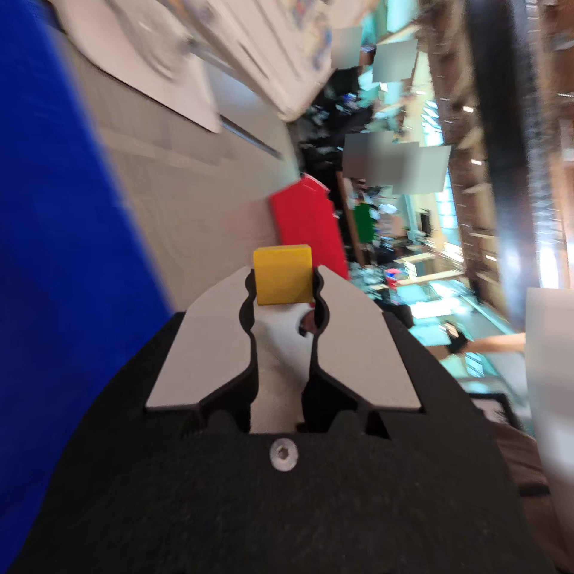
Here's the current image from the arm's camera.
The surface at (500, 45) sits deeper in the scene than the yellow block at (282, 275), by 282.4 cm.
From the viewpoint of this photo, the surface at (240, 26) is 23.8 cm away.
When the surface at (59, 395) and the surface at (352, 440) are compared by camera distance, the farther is the surface at (59, 395).
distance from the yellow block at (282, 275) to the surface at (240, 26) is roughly 28.0 cm
